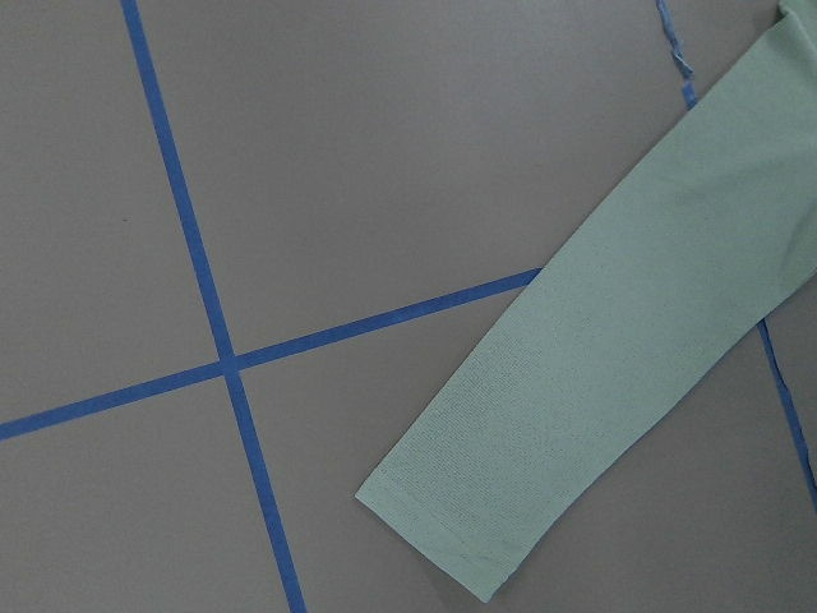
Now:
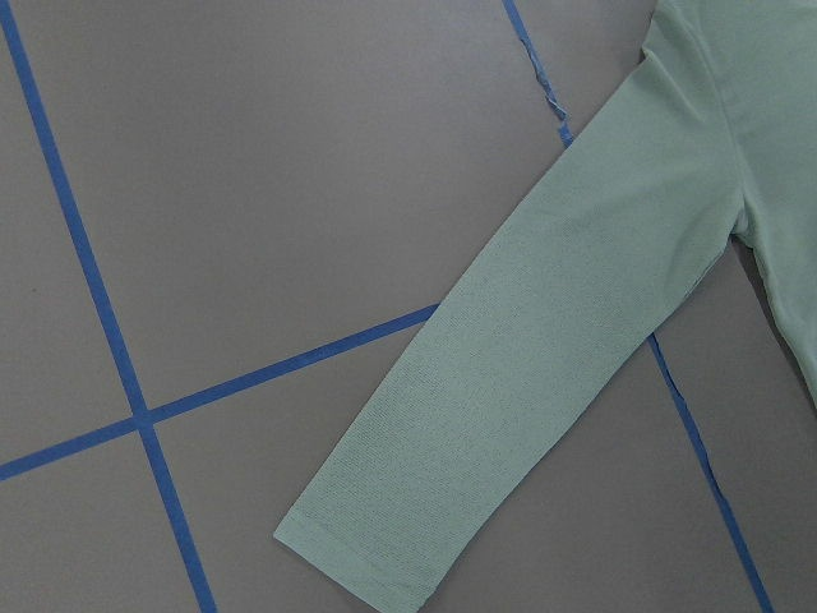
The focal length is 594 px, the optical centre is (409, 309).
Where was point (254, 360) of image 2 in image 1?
[346, 313]
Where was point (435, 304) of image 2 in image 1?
[538, 268]
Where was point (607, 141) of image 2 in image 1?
[732, 105]
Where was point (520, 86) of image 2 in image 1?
[644, 37]
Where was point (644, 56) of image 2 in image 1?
[781, 15]
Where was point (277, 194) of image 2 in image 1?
[379, 137]
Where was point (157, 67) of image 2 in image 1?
out of view
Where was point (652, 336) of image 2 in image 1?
[763, 322]
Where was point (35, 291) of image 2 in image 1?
[124, 222]
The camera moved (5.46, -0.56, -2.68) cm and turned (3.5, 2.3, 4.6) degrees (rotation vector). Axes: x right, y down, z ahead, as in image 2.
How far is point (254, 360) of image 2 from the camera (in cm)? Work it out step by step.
In image 1: (346, 313)
Lens distortion: small
With the camera's turn undone = (346, 313) rotated by (-3.5, -2.3, -4.6) degrees = (324, 355)
Parallax in x = 324 - 254 = 70 px
Pixels from centre = 324 - 409 = -85 px
Depth = (focal length * move right - pixels from centre * move ahead) / parallax = (594 * 5.46 - (-85) * (-2.68)) / 70 = (3243.24 - 227.8) / 70 = 3015.44 / 70 = 43.1 cm
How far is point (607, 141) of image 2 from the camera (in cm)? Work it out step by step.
In image 1: (732, 105)
Lens distortion: small
With the camera's turn undone = (732, 105) rotated by (-3.5, -2.3, -4.6) degrees = (681, 125)
Parallax in x = 681 - 607 = 74 px
Pixels from centre = 681 - 409 = 272 px
Depth = (focal length * move right - pixels from centre * move ahead) / parallax = (594 * 5.46 - 272 * (-2.68)) / 74 = (3243.24 - (-728.96)) / 74 = 3972.2 / 74 = 53.7 cm
